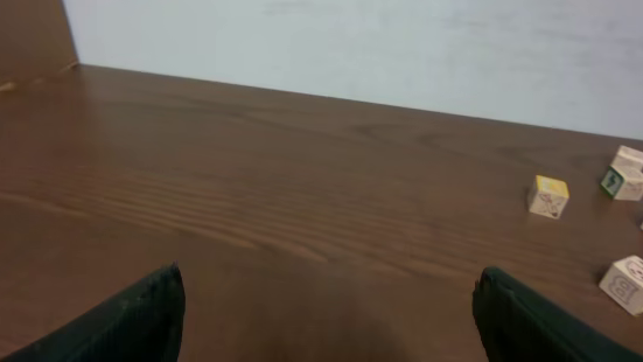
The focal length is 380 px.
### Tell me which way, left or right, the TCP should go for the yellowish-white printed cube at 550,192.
From what I can see, right.

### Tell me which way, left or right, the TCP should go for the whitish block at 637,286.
From what I can see, right.

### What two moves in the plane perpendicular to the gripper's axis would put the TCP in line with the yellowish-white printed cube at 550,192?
Go 22.3 cm to the right and 13.3 cm down.

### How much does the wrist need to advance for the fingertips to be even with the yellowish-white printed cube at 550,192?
About 25.7 cm along the axis.

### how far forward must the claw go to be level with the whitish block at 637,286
14.3 cm from the fingertips.

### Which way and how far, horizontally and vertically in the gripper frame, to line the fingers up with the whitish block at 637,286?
To center the whitish block at 637,286 on the tool axis, the gripper moves 23.6 cm to the right and 14.7 cm down.

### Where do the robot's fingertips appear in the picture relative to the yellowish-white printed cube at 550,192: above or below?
In the picture, the robot's fingertips are below the yellowish-white printed cube at 550,192.

